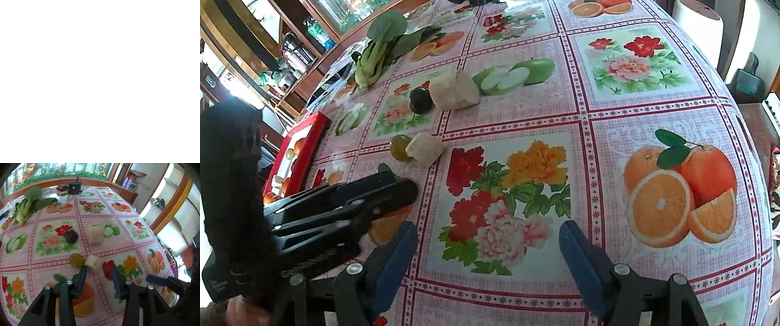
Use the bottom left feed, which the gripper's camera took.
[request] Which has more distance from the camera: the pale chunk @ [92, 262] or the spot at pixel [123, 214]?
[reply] The spot at pixel [123, 214]
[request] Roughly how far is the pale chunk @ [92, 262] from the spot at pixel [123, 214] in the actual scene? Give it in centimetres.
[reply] 22.6 centimetres
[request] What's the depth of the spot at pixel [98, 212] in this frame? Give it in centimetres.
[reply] 22.8 centimetres
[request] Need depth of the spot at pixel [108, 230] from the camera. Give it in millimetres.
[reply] 196 millimetres
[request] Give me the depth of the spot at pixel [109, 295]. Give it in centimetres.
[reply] 11.3 centimetres
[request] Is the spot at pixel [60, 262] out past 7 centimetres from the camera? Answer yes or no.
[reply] Yes
